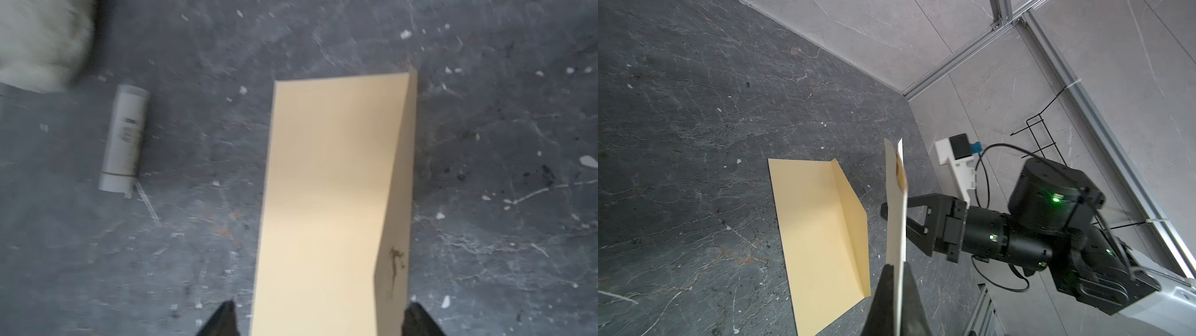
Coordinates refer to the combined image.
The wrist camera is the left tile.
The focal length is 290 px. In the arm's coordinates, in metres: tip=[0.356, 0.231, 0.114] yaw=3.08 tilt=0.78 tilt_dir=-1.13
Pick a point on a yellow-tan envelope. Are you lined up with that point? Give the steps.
Yellow-tan envelope: at (329, 202)
Spot straight below the gripper: (387, 264)
Gap right in the picture ≈ -0.038 m
Gap up in the picture ≈ 0.035 m
Picture right, in the arm's axes = (cos(yaw), sin(yaw)) = (cos(3.08), sin(3.08)) = (-0.998, 0.062)
Picture up, in the arm's axes = (-sin(yaw), cos(yaw)) = (-0.062, -0.998)
Move = gap right × picture right + gap up × picture up = -0.038 × (-0.998, 0.062) + 0.035 × (-0.062, -0.998) = (0.036, -0.037) m
New position = tip + move = (0.356, 0.231) + (0.036, -0.037) = (0.392, 0.194) m
Length of the move = √(0.036² + (-0.037)²) = 0.052 m
Lined up (within 0.02 m)? 0.052 ≥ 0.02, so no
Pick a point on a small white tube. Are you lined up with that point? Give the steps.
Small white tube: at (125, 139)
Spot straight below the gripper: (387, 264)
Gap right in the picture ≈ -0.242 m
Gap up in the picture ≈ 0.094 m
Picture right, in the arm's axes = (cos(yaw), sin(yaw)) = (cos(3.08), sin(3.08)) = (-0.998, 0.062)
Picture up, in the arm's axes = (-sin(yaw), cos(yaw)) = (-0.062, -0.998)
Move = gap right × picture right + gap up × picture up = -0.242 × (-0.998, 0.062) + 0.094 × (-0.062, -0.998) = (0.236, -0.109) m
New position = tip + move = (0.356, 0.231) + (0.236, -0.109) = (0.592, 0.122) m
Length of the move = √(0.236² + (-0.109)²) = 0.260 m
Lined up (within 0.02 m)? 0.260 ≥ 0.02, so no
